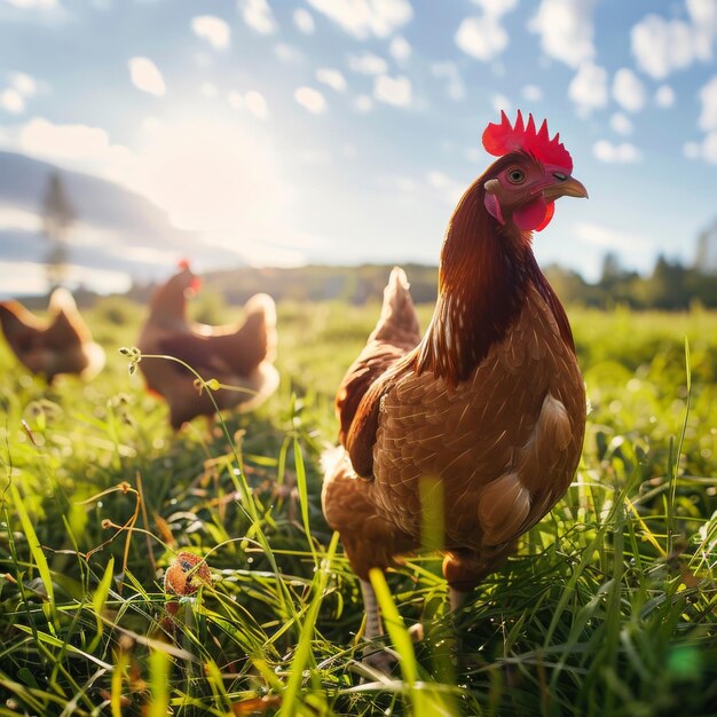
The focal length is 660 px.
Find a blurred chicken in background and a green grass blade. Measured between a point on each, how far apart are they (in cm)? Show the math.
Blurred chicken in background: pixel (207, 352), depth ≈ 130.7 cm
Green grass blade: pixel (34, 546), depth ≈ 48.8 cm
Gap across the image ≈ 16.2 cm
Depth gap = 130.7 - 48.8 = 81.9 cm
Total distance = √(gap across the image² + depth gap²) = √(16.2² + 81.9²) = 83.5 cm
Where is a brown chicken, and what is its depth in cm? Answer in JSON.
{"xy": [464, 387], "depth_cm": 49.5}
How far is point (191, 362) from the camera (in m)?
1.269
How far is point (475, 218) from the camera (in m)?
0.516
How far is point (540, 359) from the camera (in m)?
0.482
